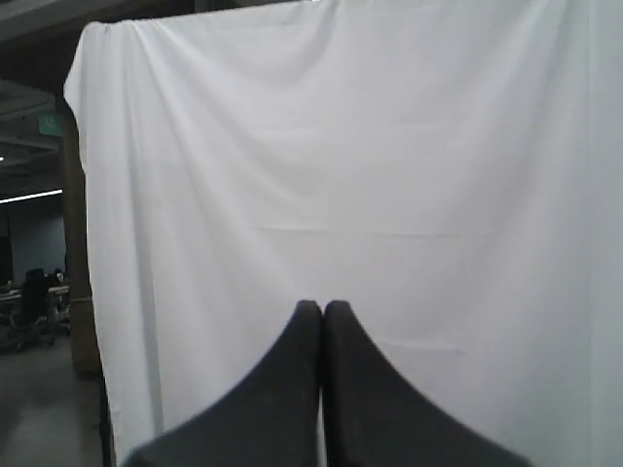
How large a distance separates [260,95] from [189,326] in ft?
2.039

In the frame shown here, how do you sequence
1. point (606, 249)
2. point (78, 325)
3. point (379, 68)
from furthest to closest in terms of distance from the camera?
point (78, 325), point (379, 68), point (606, 249)

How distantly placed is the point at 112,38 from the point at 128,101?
7.25 inches

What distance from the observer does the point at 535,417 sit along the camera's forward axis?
0.967m

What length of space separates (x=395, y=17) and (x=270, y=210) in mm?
532

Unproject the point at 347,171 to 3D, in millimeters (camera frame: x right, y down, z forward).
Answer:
(85, -98, 1117)

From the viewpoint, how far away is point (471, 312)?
101.9 centimetres

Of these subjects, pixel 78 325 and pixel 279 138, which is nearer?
pixel 279 138

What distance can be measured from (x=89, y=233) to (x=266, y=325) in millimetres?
610

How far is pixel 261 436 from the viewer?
60mm

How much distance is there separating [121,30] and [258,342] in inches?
36.73

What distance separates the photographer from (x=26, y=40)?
3540 mm

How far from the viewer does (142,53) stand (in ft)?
4.348

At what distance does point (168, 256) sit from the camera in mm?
1292

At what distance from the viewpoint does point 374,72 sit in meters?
1.094

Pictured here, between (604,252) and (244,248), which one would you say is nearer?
(604,252)

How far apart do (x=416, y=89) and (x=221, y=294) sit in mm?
686

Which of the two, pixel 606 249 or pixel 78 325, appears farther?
pixel 78 325

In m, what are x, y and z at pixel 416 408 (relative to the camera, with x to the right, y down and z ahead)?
(0.016, 0.029, 0.071)

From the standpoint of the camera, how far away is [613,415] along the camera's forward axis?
0.910 meters

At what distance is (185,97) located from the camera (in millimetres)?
1275

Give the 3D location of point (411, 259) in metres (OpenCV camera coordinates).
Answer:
(0.224, 0.101, 1.064)

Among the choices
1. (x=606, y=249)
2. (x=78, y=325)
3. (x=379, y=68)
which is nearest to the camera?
(x=606, y=249)
